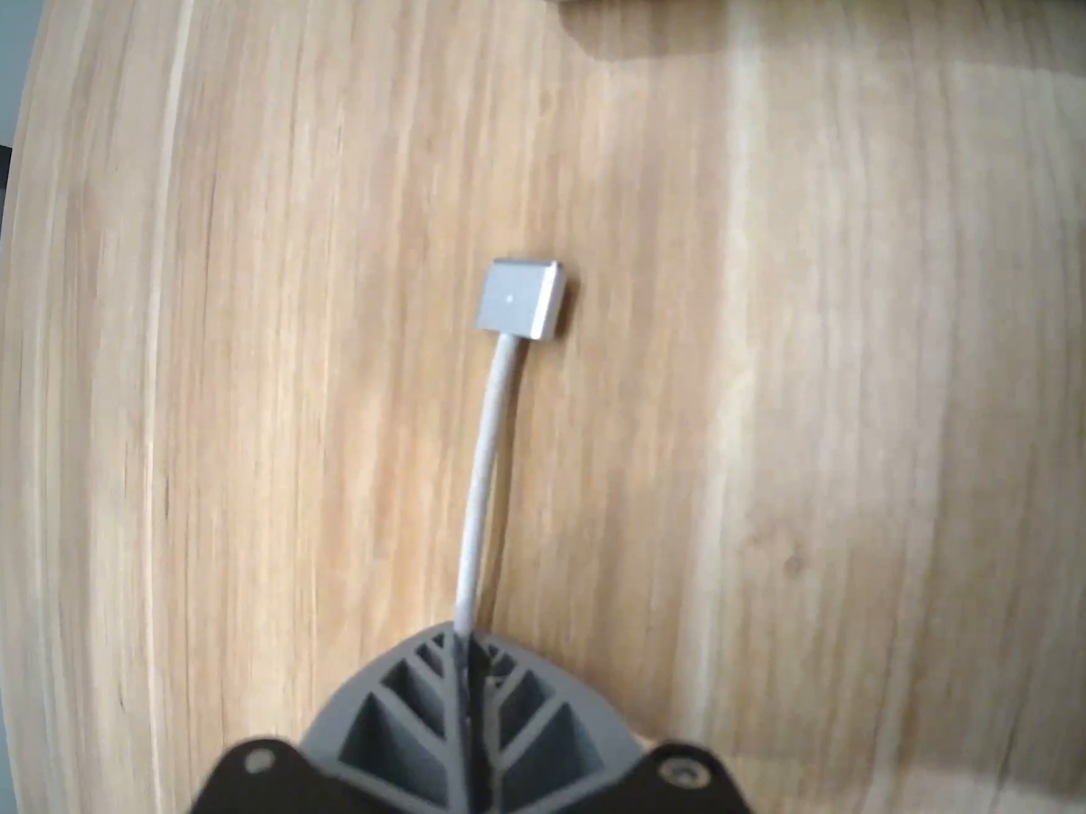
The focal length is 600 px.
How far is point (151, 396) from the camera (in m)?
0.212
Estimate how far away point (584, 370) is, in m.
0.103
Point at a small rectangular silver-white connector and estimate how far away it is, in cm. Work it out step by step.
Location: (524, 293)
Edges: (513, 334), (529, 260)
Apparent size = √((529 − 513)² + (334 − 260)²) = 76 px
Physical size ≈ 1.3 cm
Distance = focal length × physical size ÷ apparent size = 600 × 1.3 ÷ 76 = 10.3 cm
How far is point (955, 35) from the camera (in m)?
0.064
